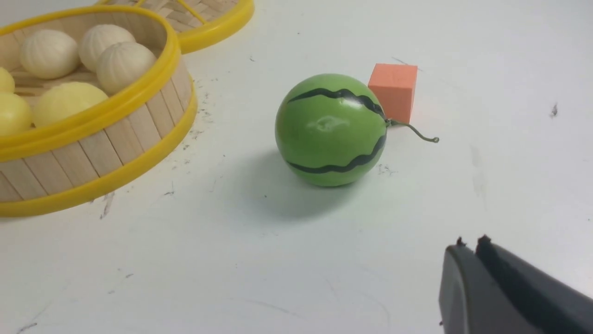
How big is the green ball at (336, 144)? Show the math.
Physical size ≈ 7.2 cm
Edges: (306, 78), (354, 181)
Size in the image = √((354 − 306)² + (181 − 78)²) = 114 px
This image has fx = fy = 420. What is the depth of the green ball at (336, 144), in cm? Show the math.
Distance = focal length × physical size / size in the image = 420 × 7.2 / 114 = 26.5 cm
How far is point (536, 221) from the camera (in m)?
0.258
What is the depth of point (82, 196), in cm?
31.3
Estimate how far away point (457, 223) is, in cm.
26.4
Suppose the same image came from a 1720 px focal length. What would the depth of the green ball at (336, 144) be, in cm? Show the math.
Distance = focal length × physical size / size in the image = 1720 × 7.2 / 114 = 108.6 cm
